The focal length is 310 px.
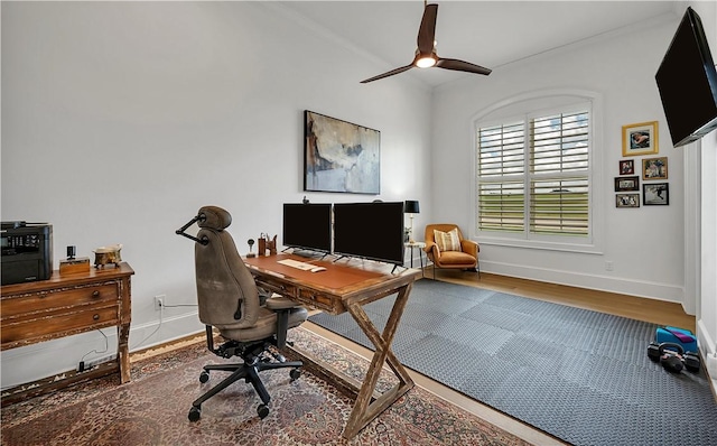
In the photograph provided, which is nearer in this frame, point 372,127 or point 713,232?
point 713,232

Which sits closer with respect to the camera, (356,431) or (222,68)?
(356,431)

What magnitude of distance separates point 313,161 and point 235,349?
2547mm

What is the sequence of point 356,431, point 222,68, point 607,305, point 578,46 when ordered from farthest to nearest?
point 578,46, point 607,305, point 222,68, point 356,431

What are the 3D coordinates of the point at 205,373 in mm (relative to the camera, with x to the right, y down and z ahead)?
(-1057, 1041, 2129)

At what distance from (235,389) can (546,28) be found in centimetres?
530

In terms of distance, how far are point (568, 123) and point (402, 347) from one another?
13.8 ft

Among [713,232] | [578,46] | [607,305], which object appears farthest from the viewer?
[578,46]

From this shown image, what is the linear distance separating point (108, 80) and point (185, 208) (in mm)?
1151

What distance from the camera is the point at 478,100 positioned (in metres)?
5.48

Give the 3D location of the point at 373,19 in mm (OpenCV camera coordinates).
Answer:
(186, -2497, 3783)

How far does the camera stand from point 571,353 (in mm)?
2553

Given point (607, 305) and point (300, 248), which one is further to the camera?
point (607, 305)

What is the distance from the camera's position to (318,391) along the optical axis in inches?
80.1

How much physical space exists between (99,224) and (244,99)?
1774 mm

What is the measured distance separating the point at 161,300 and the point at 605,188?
5.55 meters

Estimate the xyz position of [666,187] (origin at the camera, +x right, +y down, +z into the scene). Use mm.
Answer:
(3815, -438, 3822)

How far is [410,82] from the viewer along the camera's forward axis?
5.55 m

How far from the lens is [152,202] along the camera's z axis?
2682 mm

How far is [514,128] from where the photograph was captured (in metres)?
5.12

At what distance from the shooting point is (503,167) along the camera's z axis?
17.3 feet

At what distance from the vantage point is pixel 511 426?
5.65ft

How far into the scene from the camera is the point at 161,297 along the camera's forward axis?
9.07 feet
